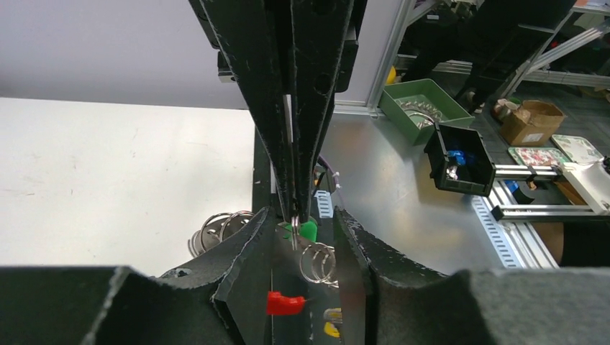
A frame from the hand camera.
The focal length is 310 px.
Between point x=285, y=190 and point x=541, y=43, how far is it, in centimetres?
about 188.2 centimetres

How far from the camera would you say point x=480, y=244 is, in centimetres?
about 64.5 centimetres

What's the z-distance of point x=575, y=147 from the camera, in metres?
about 2.474 metres

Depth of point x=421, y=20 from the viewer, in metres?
about 2.168 metres

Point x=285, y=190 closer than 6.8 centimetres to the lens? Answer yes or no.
no

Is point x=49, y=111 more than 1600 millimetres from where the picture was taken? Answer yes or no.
no

